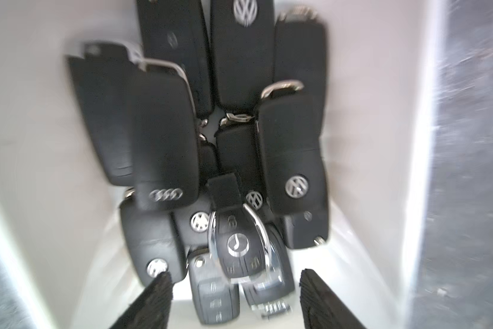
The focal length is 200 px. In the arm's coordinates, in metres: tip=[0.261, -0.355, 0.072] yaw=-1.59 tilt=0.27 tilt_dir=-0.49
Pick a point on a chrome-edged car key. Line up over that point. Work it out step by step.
Chrome-edged car key: at (238, 245)
Where the gripper would land: (229, 245)
Offset right in the picture ≈ 0.006 m
Offset up in the picture ≈ 0.000 m
Picture right, in the arm's axes = (cos(yaw), sin(yaw)) = (cos(-1.59), sin(-1.59)) = (-0.019, -1.000)
Picture up, in the arm's axes = (-sin(yaw), cos(yaw)) = (1.000, -0.019)
Move = offset right × picture right + offset up × picture up = 0.006 × (-0.019, -1.000) + 0.000 × (1.000, -0.019) = (0.000, -0.006) m
Goal = tip + move = (0.261, -0.355) + (0.000, -0.006) = (0.261, -0.361) m
Distance to move = √(0.000² + (-0.006)²) = 0.006 m
Lined up before moving (within 0.02 m)? 0.006 < 0.02, so yes
